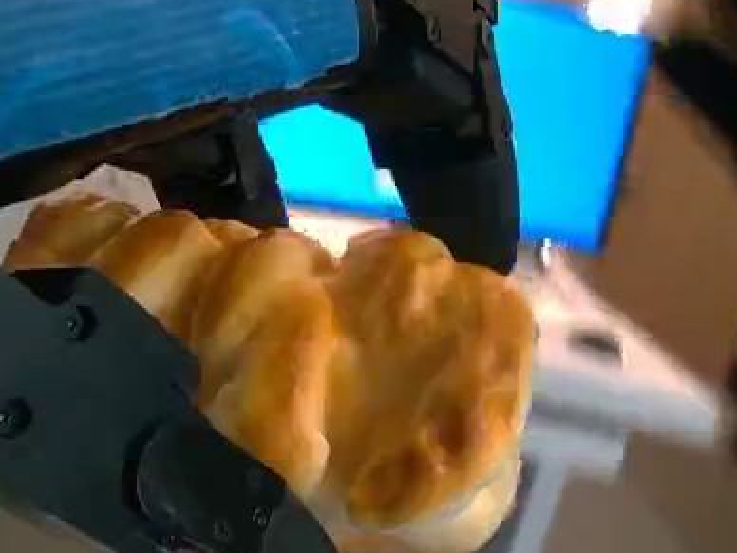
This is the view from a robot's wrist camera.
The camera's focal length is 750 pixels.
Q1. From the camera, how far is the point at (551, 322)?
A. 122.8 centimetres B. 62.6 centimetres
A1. A

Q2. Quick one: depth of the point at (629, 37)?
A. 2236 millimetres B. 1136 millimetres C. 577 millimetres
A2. B

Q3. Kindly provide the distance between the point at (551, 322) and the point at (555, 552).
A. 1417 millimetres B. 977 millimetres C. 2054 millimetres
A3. B

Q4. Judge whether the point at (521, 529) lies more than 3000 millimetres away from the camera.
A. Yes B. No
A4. B

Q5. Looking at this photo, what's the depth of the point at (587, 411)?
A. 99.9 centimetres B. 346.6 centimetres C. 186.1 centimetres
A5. A

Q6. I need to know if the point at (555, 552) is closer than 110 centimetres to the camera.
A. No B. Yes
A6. A

